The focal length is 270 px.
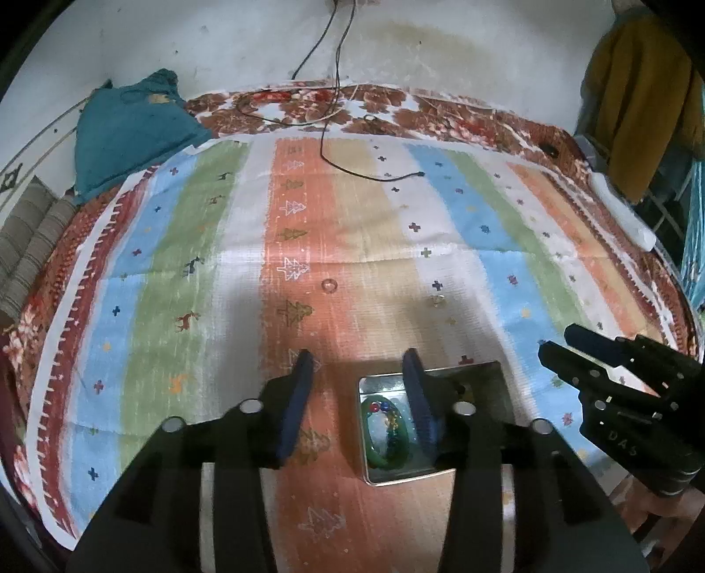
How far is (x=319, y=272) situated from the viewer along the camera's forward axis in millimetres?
346

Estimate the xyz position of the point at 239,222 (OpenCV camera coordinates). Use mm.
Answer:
(-181, -105, 379)

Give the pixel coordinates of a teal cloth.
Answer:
[127,132]

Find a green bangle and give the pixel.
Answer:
(374, 449)

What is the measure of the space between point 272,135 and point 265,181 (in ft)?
0.722

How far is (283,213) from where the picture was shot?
40.4cm

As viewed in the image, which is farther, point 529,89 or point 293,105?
point 529,89

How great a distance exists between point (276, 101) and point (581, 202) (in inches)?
41.77

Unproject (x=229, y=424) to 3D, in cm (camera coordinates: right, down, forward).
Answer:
(-3.9, 4.1, 6.9)

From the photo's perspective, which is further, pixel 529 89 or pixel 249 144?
pixel 529 89

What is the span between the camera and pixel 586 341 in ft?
0.467

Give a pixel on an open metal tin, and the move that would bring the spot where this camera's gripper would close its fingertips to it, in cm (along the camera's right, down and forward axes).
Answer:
[493, 374], offset (13.0, 4.5, 9.4)

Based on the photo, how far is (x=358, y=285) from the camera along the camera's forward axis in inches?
13.47

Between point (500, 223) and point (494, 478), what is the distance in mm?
513

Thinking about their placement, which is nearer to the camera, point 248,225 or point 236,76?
point 248,225

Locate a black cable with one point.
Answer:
[382,180]

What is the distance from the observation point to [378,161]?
535 millimetres

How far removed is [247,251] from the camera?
1.133ft

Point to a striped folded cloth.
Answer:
[30,247]

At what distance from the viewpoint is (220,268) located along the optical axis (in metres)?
0.324

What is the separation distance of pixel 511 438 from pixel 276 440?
7.1 cm

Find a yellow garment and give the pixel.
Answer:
(639, 101)

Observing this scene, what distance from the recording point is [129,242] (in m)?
0.336
